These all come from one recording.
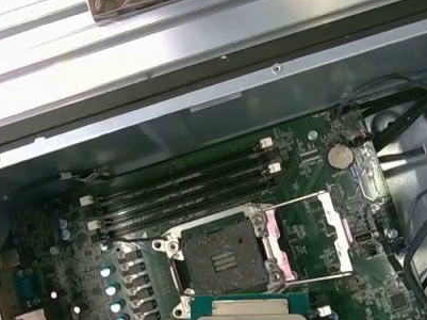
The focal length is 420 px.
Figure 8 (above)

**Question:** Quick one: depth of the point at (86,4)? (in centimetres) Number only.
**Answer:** 39.9

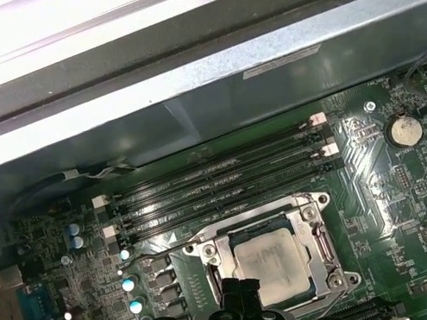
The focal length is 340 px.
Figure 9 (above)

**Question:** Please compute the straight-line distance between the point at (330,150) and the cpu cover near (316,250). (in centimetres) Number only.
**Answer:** 6.3

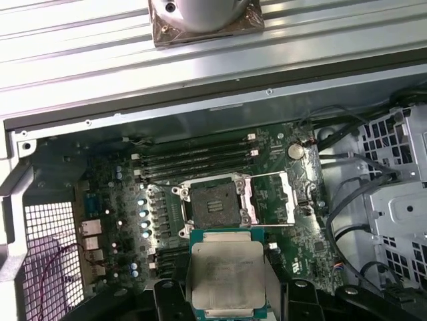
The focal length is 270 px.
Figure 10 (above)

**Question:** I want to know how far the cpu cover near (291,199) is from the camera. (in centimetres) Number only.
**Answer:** 28.9

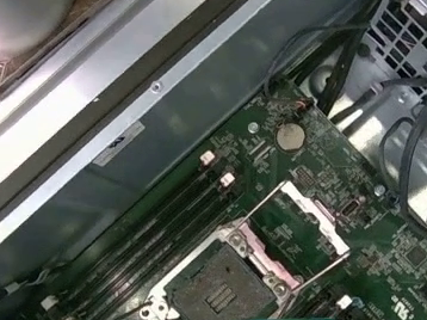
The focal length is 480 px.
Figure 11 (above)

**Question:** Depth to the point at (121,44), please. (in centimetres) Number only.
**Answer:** 39.1

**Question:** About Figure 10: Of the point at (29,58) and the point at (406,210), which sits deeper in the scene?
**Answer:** point at (29,58)

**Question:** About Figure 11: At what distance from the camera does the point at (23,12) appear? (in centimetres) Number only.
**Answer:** 35.6

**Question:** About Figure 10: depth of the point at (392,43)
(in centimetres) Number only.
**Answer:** 36.7

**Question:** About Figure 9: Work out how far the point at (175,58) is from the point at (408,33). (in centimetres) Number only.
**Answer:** 12.1

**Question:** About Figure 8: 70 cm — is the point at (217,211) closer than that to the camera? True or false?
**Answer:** True

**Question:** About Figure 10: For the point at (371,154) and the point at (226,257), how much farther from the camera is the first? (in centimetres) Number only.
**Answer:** 17.5

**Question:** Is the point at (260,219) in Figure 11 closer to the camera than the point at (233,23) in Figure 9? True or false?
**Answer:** False

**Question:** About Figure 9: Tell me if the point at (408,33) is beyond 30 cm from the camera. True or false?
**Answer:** False

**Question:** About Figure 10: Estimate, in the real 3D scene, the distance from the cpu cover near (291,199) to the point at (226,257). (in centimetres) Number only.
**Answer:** 15.6

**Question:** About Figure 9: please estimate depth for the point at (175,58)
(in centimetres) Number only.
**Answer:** 8.4

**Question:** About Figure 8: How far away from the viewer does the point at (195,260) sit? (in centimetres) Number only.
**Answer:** 33.0

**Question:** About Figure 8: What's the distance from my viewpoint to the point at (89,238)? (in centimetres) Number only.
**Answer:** 34.0

